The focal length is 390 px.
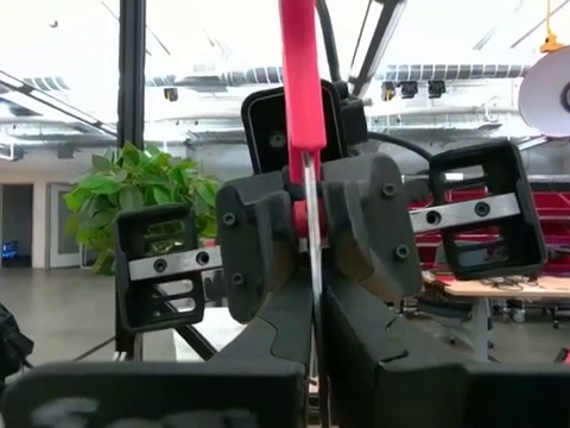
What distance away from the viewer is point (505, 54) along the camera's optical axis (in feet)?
12.647

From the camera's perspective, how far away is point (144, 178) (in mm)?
449

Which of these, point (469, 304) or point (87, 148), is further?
point (87, 148)

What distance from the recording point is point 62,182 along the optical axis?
5.088 meters

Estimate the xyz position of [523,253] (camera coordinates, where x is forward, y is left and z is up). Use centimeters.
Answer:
(16.7, -10.2, -1.7)

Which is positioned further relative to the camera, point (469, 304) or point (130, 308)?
point (469, 304)

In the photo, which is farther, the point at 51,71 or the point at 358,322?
the point at 51,71

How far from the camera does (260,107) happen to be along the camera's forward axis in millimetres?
193

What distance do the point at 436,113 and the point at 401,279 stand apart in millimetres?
4994

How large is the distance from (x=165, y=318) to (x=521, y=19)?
4.373 m

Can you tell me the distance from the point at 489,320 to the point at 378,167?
9.895ft

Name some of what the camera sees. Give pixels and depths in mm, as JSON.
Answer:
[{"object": "red handle", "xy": [299, 71], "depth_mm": 99}, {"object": "thin blade", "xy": [315, 256], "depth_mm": 96}]

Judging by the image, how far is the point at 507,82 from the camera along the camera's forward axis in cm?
436.8

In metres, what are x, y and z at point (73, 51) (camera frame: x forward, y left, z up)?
(3.672, 2.068, 1.579)

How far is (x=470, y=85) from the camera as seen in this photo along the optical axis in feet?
14.495

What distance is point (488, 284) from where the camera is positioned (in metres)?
2.419

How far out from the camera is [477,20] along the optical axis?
135.23 inches

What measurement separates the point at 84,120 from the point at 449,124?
4489 mm
